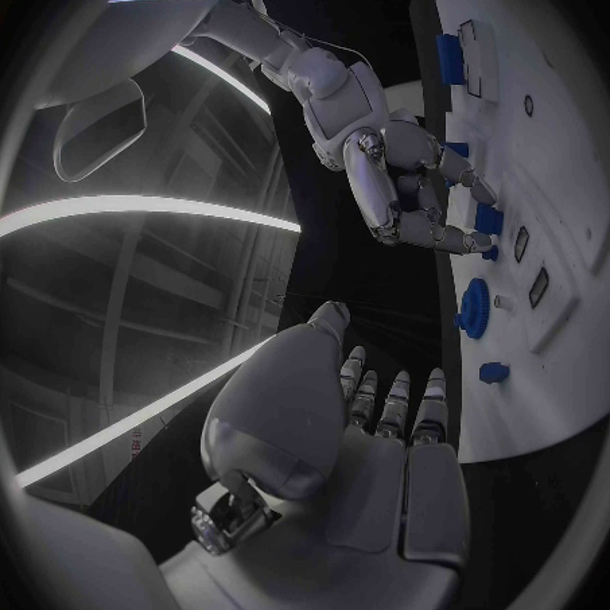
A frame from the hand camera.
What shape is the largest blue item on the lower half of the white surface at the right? It is round, with teeth around its edge.
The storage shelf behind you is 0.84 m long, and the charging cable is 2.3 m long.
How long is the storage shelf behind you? 0.84 m
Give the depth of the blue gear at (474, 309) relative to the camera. 0.15 metres
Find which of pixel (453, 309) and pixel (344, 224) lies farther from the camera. Pixel (344, 224)
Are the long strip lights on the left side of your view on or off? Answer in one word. On
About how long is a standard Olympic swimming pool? An Olympic swimming pool is 50 metres long.
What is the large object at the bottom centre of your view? It is a robotic hand with its fingers pointing away from the camera.
